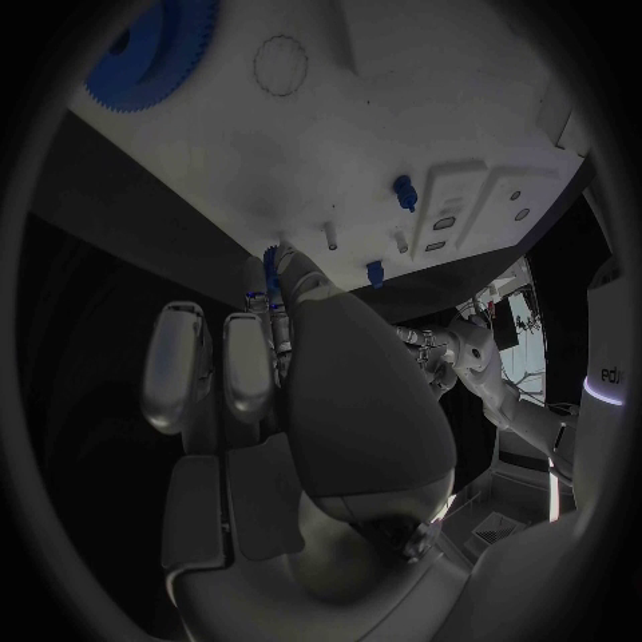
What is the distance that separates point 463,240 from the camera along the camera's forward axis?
163 millimetres

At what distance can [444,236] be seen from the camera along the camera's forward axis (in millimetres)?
158

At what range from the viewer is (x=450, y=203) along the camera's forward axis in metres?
0.117

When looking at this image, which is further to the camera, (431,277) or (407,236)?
(431,277)

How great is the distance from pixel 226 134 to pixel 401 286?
1.043 feet

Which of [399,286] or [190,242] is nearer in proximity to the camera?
[190,242]

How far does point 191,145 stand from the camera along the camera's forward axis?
63mm

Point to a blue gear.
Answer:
(150, 51)

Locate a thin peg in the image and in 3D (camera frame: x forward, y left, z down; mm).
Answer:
(332, 237), at (142, -13, -55)

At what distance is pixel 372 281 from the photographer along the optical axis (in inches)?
8.32

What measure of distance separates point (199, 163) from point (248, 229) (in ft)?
0.196

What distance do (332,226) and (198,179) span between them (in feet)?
0.348

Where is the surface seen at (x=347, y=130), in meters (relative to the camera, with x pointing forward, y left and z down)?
(0.077, -0.017, -0.084)

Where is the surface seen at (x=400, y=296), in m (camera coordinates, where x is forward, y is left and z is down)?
(0.356, -0.179, -0.042)

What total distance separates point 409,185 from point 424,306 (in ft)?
1.470

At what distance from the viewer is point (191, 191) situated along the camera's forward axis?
88 millimetres

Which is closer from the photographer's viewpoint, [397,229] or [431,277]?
[397,229]

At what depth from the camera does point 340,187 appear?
11.3cm

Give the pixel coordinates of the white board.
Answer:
[401, 80]

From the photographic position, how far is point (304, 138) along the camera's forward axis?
0.258 feet
